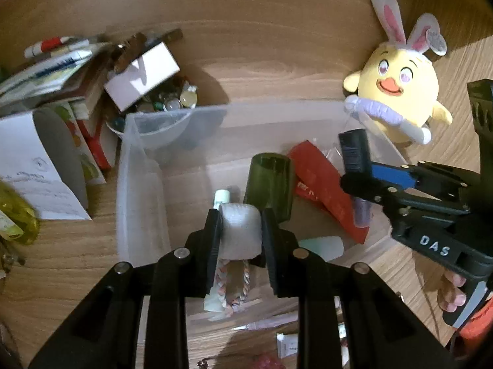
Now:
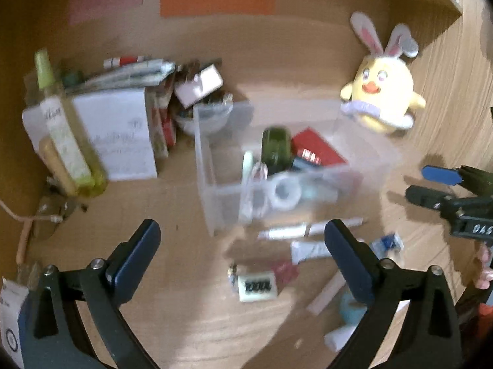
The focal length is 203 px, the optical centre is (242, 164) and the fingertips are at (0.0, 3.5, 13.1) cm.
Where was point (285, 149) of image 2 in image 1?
[282, 190]
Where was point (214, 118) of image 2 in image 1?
[162, 129]
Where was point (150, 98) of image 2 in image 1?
[58, 108]
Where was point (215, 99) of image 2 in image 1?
[171, 91]
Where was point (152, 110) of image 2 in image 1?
[67, 124]
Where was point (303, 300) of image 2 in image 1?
out of view
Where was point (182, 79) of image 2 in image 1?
[117, 65]
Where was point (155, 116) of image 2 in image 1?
[75, 132]
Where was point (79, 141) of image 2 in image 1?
out of view
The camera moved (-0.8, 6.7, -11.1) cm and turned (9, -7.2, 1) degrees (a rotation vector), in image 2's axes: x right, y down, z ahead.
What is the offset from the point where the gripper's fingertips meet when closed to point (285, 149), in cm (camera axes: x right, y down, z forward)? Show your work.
Match in image 1: (282, 190)
Lens distortion: small
Corrected for the turn = (282, 190) rotated by (-9, 7.2, -1) degrees = (312, 224)
Disparity in y = 224 − 149 = 75 px
Pixels from centre = 224 − 164 = 60 px
Depth = (focal length × move down − pixels from centre × move ahead) / disparity = (203 × 6.7 − 60 × (-11.1)) / 75 = (1360.1 − (-666)) / 75 = 2026.1 / 75 = 27.0 cm
Right of the camera = (x − centre x) × depth / focal length = (285 − 242) × 27.0 / 203 = 5.7 cm
Down from the camera = (y − centre y) × depth / focal length = (149 − 164) × 27.0 / 203 = -2.0 cm
From the fingertips = (right, down, depth) − fingertips = (5.7, -2.0, 27.0) − (0.0, 3.5, 13.1) = (5.7, -5.5, 13.9) cm
Would closing now pinch that exact spot? no
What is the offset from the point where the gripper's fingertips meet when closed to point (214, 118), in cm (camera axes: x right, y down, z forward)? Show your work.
Match in image 1: (162, 129)
Lens distortion: small
Corrected for the turn = (162, 129) rotated by (-9, 7.2, -1) degrees = (191, 163)
Disparity in y = 163 − 118 = 45 px
Pixels from centre = 163 − 164 = -1 px
Depth = (focal length × move down − pixels from centre × move ahead) / disparity = (203 × 6.7 − (-1) × (-11.1)) / 45 = (1360.1 − 11.1) / 45 = 1349 / 45 = 30.0 cm
Right of the camera ≈ -4.3 cm
Down from the camera ≈ -7.0 cm
From the fingertips = (right, down, depth) − fingertips = (-4.3, -7.0, 30.0) − (0.0, 3.5, 13.1) = (-4.3, -10.5, 16.9) cm
Would closing now pinch that exact spot? no
